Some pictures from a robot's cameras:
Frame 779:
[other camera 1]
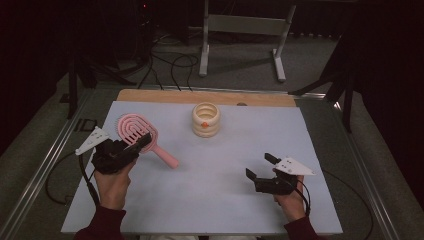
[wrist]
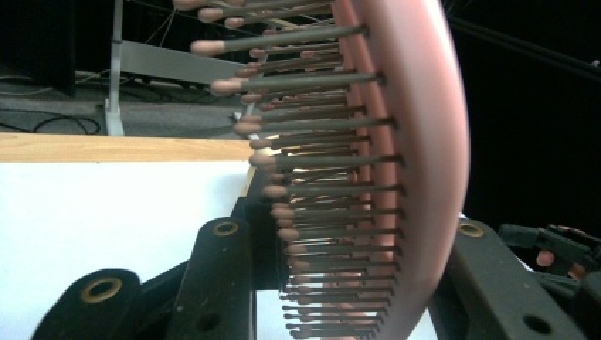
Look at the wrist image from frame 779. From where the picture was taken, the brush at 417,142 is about 5.2cm away.
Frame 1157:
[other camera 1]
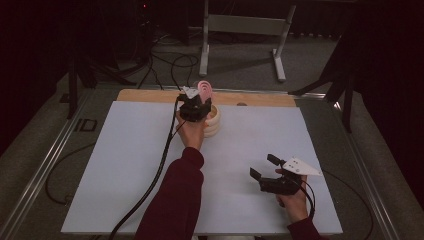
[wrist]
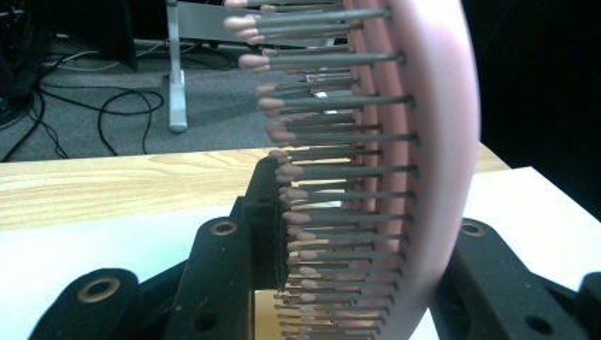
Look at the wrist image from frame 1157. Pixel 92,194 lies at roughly 27.3cm from the camera.
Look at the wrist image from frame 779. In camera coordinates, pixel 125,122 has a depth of 158.1cm.
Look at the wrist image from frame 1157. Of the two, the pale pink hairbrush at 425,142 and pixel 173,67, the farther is pixel 173,67.
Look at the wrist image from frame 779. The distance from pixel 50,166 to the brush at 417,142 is 42.0cm.
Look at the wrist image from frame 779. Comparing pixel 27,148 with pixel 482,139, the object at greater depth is pixel 482,139.
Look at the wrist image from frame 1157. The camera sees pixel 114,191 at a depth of 27.9cm.
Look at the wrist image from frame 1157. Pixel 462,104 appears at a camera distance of 5.0cm.
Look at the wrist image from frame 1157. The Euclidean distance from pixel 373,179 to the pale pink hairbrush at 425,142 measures 1.4cm.
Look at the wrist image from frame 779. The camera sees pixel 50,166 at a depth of 34.4cm.
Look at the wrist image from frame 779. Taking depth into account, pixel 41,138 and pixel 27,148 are 3.1cm apart.
